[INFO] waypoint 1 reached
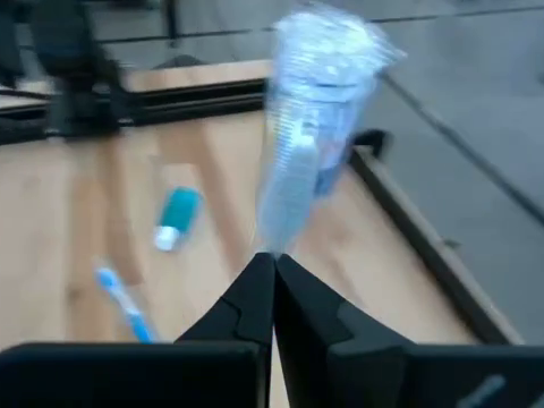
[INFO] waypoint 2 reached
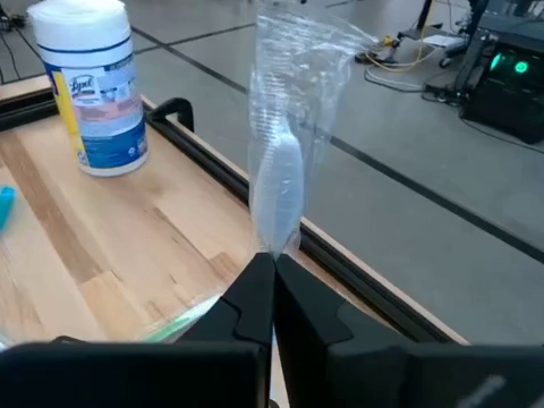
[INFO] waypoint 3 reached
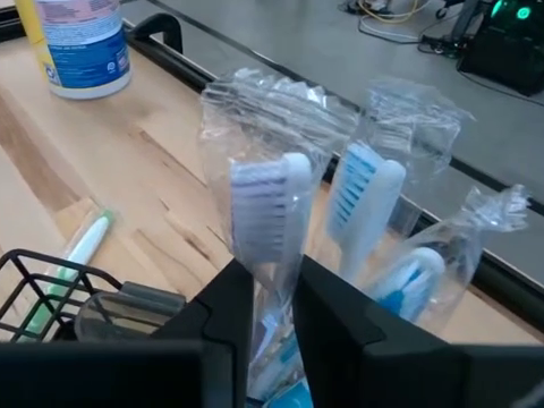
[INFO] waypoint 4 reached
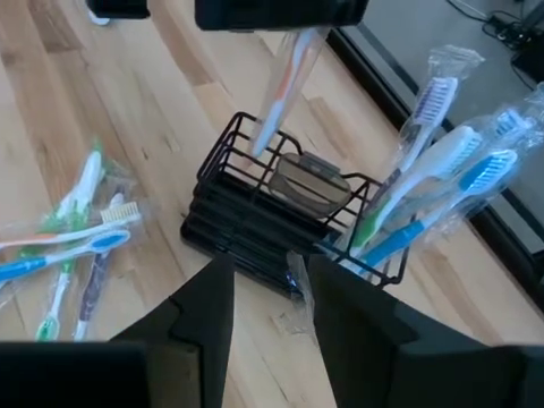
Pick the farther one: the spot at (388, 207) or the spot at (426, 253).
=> The spot at (426, 253)
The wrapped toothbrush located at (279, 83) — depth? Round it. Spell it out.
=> Eight inches
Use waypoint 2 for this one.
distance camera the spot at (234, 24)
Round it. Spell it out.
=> One hundred fifty inches
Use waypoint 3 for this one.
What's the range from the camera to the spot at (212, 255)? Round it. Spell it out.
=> Twelve inches
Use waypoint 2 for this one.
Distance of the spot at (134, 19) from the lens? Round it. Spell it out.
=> One hundred forty-eight inches
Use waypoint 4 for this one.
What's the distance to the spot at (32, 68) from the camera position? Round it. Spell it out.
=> Fourteen inches
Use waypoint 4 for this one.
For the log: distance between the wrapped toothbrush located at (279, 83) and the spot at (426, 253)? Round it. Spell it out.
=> Eleven inches
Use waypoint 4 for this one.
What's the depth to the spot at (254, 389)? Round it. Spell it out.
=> Eleven inches
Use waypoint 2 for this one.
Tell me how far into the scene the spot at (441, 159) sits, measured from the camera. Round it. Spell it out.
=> Eighty-eight inches
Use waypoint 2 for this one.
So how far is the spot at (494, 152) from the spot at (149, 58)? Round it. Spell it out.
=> One hundred four inches
